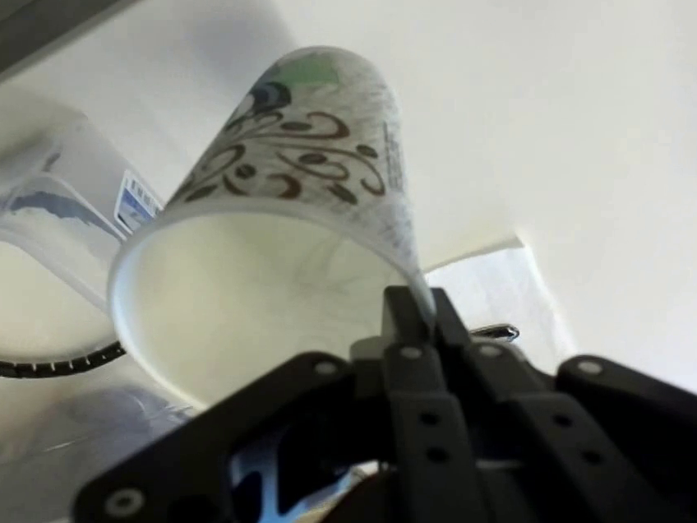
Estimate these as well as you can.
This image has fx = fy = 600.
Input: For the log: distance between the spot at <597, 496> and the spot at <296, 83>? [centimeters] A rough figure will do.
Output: 16 centimeters.
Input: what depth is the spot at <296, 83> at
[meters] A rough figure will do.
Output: 0.20 meters.
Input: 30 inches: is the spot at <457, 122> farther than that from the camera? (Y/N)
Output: N.
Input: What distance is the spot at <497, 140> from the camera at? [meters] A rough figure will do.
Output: 0.32 meters.
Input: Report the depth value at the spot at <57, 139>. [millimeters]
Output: 286 millimeters.
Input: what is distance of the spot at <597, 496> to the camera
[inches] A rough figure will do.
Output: 3 inches.
